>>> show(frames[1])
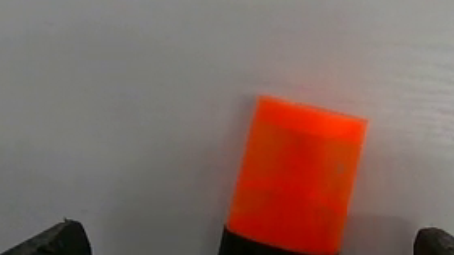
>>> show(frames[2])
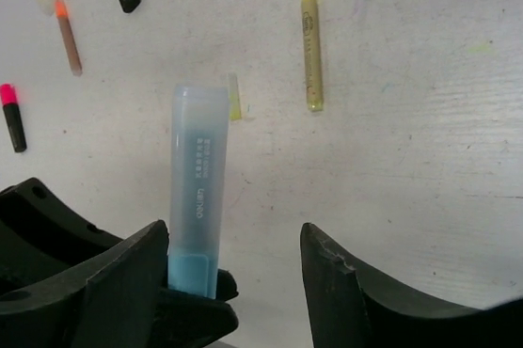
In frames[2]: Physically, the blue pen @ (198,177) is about 0.094 metres in length.
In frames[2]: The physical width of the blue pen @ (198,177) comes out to 0.023 metres.
